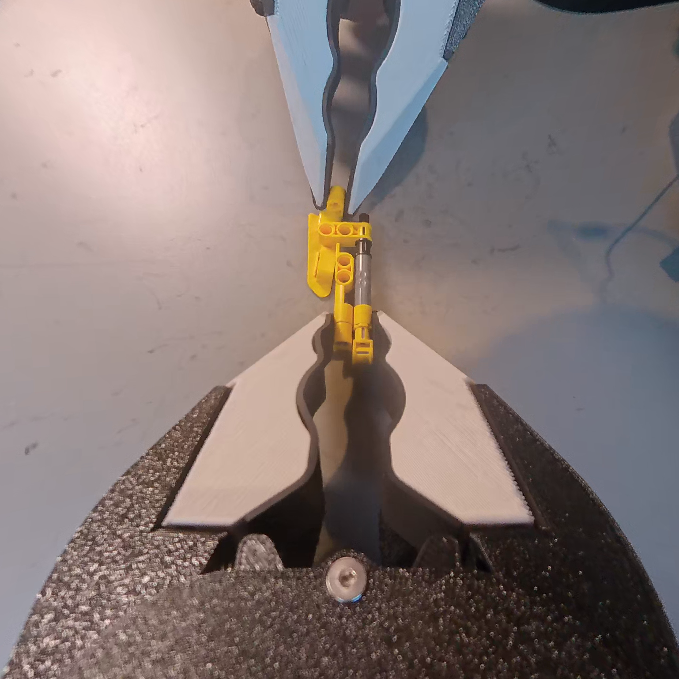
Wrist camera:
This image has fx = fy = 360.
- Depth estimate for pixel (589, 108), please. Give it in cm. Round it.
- Depth: 19cm.
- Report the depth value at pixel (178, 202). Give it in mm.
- Somewhere near 173mm.
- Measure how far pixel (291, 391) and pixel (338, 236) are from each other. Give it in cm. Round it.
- 8cm
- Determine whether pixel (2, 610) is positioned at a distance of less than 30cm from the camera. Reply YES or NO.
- YES
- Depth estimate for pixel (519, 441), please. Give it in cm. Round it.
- Roughly 8cm from the viewpoint.
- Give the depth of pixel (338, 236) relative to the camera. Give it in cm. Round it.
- Looks like 15cm.
